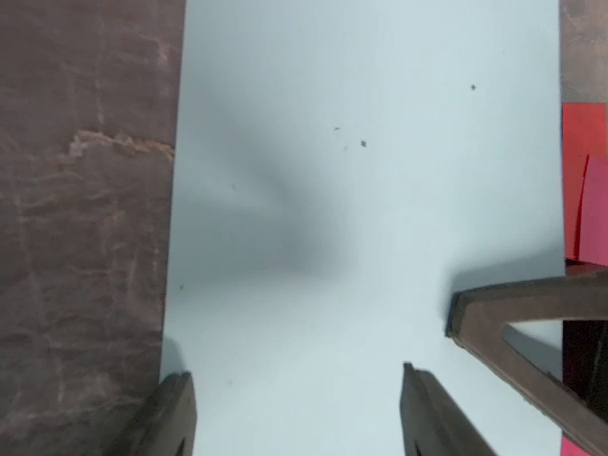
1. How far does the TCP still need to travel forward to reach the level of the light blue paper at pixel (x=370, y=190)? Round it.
about 5 centimeters
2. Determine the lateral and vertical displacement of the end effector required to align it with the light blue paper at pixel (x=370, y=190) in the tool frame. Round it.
right by 3 centimeters, up by 3 centimeters
